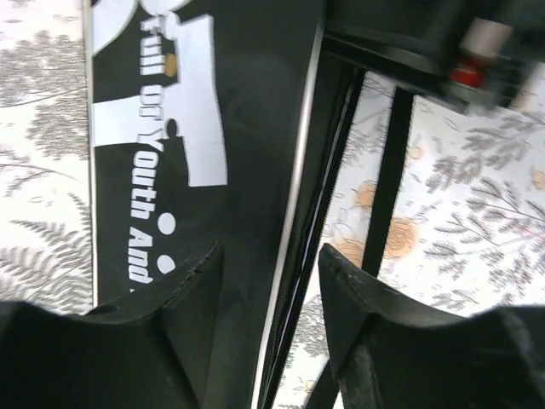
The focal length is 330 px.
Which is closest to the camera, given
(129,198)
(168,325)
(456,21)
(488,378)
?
(488,378)

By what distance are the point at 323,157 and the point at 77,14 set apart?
0.19 meters

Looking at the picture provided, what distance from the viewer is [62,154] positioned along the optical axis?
0.746 ft

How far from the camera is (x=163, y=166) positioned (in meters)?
0.19

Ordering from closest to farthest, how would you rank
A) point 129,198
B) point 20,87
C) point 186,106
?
point 186,106 < point 129,198 < point 20,87

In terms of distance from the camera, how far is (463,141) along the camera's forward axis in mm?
245

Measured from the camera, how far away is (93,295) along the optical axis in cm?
23.2

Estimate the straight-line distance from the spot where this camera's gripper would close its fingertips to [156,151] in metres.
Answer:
0.09

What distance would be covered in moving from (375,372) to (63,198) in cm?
23.7

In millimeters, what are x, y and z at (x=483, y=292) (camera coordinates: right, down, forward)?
(159, 65, 250)

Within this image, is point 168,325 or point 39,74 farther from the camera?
point 39,74

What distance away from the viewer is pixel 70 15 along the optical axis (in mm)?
224

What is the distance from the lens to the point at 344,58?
0.18 meters

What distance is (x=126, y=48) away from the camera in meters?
0.19

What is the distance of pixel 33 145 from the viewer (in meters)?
0.23

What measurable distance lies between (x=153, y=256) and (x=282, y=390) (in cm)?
13.9

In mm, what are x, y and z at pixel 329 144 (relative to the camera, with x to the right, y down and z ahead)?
(39, -44, 231)

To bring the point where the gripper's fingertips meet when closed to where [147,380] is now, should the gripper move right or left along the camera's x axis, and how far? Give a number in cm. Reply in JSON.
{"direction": "left", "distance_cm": 2.2}

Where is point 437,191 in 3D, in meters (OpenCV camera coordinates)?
(0.121, -0.012, 0.245)

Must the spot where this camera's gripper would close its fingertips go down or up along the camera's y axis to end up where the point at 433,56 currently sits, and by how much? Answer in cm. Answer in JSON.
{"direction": "up", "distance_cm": 6.8}

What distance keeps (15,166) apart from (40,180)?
19 millimetres

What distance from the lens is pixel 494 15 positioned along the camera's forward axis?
104 millimetres

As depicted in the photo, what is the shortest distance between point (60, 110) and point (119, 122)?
63 mm

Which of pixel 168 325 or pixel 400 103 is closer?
pixel 168 325

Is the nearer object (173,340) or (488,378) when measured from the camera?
(488,378)

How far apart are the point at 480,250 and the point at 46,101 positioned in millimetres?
331

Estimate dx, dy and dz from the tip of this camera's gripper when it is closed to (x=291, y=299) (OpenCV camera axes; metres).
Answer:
(0.015, 0.047, 0.091)
